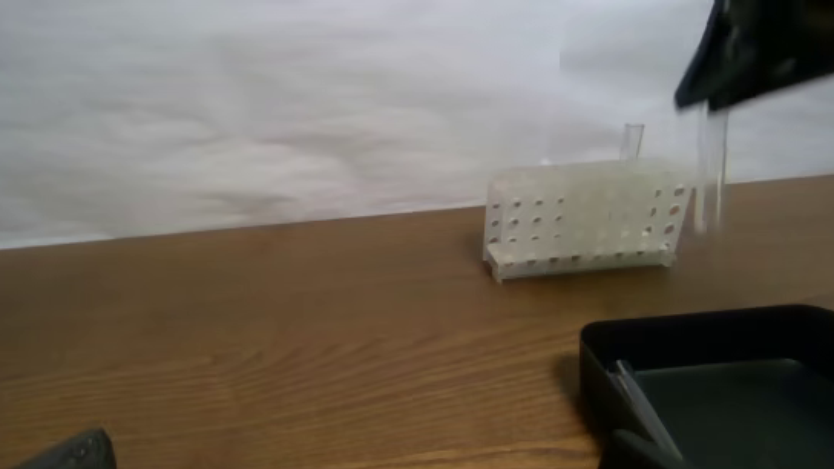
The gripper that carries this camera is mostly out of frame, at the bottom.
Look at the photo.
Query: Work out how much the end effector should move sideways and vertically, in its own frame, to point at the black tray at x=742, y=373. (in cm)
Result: 26.3 centimetres to the right, 14.3 centimetres down.
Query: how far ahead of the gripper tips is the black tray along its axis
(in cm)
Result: 22.9 centimetres.
